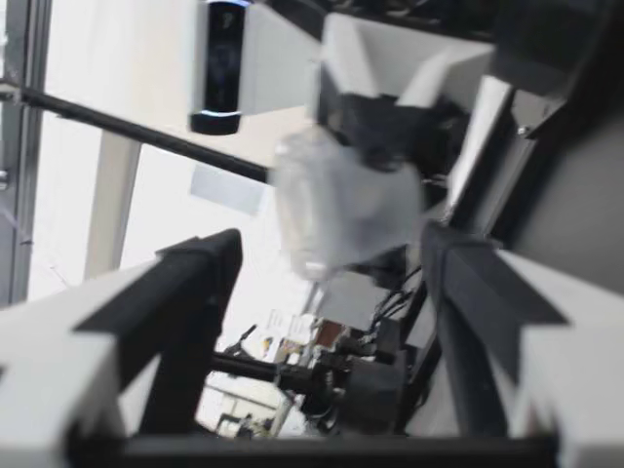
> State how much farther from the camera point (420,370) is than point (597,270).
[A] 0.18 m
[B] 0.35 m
B
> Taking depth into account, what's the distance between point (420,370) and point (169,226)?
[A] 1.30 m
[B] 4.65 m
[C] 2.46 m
B
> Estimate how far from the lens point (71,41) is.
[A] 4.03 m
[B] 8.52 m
A
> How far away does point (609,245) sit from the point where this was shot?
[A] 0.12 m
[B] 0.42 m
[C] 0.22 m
B
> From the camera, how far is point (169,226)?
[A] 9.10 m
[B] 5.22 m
B
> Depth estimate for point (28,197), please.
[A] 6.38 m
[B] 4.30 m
B
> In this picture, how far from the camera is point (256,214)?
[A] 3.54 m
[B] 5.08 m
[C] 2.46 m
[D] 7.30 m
B
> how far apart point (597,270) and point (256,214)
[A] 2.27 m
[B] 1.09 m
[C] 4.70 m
C
